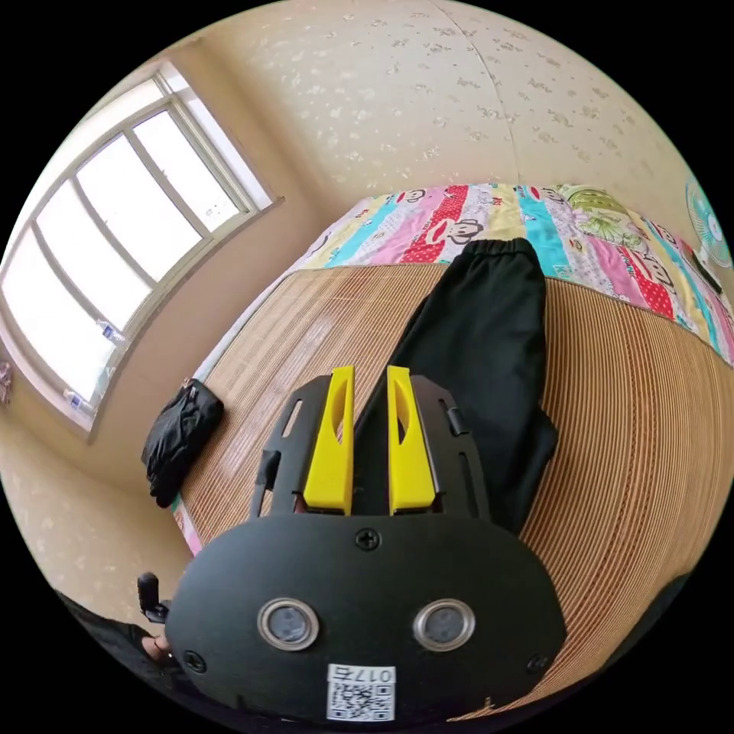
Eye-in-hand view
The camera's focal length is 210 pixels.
From the viewpoint of this photo, the spot at pixel <471, 324> is 0.322 metres away.
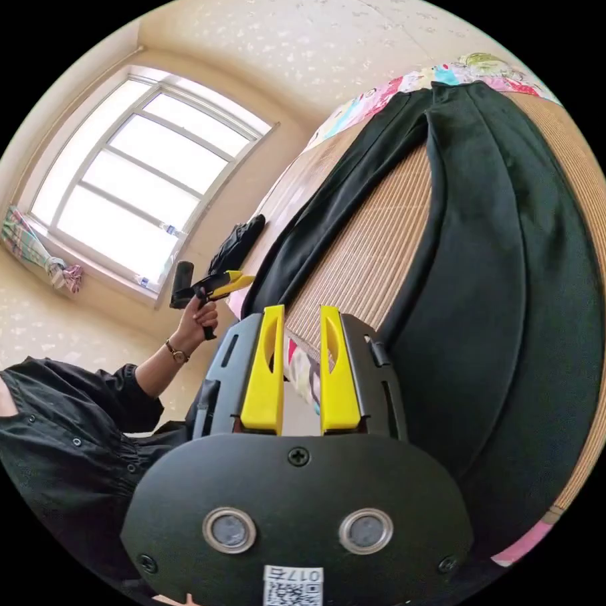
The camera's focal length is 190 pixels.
From the viewpoint of this photo, the spot at pixel <265, 221> is 0.727 metres away.
